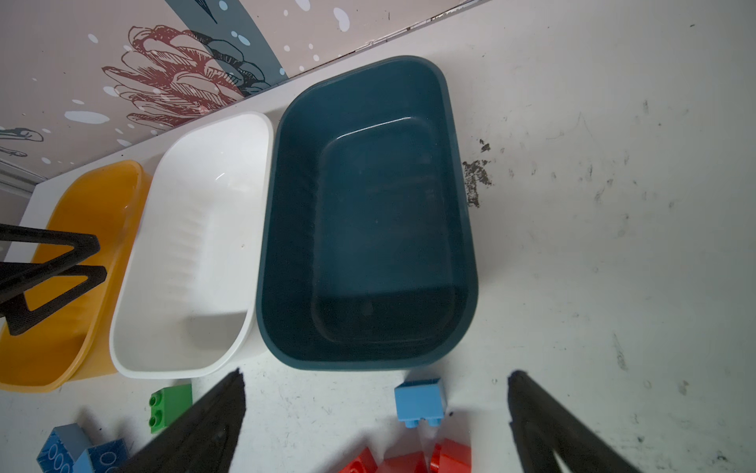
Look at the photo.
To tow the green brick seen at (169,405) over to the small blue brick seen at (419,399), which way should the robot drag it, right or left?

right

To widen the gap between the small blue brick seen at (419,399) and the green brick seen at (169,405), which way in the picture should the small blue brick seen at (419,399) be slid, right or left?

right

